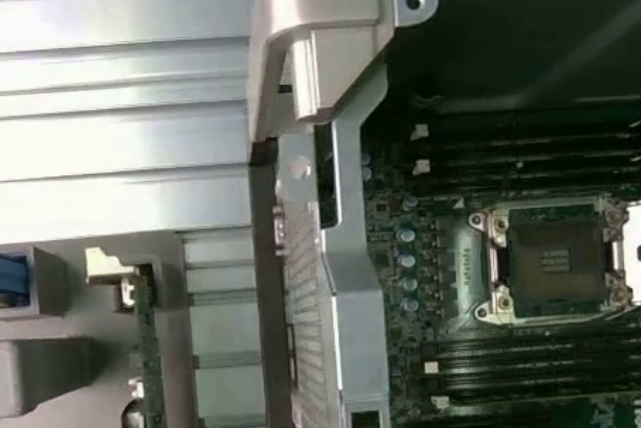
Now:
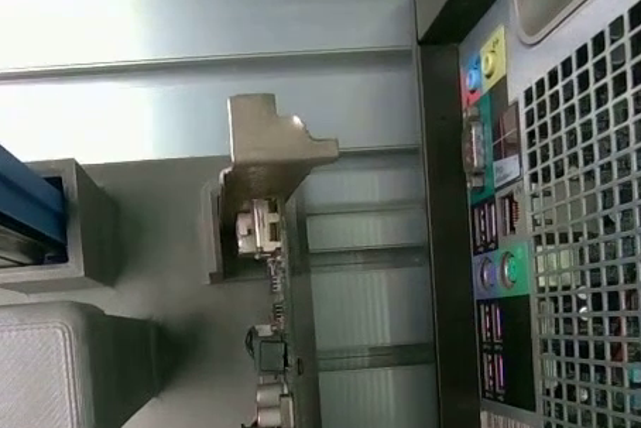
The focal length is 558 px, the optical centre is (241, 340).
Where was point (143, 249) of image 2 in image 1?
[81, 292]
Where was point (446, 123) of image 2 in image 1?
[267, 214]
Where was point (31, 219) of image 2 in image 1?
[6, 286]
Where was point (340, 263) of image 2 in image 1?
[208, 299]
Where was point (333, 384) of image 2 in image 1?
[205, 377]
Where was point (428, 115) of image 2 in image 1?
[256, 208]
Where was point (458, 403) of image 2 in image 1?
[277, 388]
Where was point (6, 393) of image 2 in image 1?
out of view
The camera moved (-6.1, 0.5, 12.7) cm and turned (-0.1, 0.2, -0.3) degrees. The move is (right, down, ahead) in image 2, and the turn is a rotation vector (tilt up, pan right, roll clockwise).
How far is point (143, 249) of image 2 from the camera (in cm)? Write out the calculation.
In image 1: (81, 292)
Lens distortion: small
Without the rotation = (81, 292) rotated by (0.1, -0.2, 0.3) degrees = (79, 290)
Parallax in x = 79 − 143 = -64 px
Pixels from centre = 79 − 241 = -162 px
Depth = (focal length × move right − pixels from centre × move ahead) ÷ parallax = (558 × (-6.1) − (-162) × 12.7) ÷ (-64) = (-3403.8 − (-2057.4)) ÷ (-64) = -1346.4 ÷ (-64) = 21.0 cm
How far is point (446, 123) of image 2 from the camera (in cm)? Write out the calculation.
In image 1: (267, 214)
Lens distortion: small
Without the rotation = (267, 214) rotated by (0.1, -0.2, 0.3) degrees = (266, 213)
Parallax in x = 266 − 446 = -180 px
Pixels from centre = 266 − 241 = 25 px
Depth = (focal length × move right − pixels from centre × move ahead) ÷ parallax = (558 × (-6.1) − 25 × 12.7) ÷ (-180) = (-3403.8 − 317.5) ÷ (-180) = -3721.3 ÷ (-180) = 20.7 cm
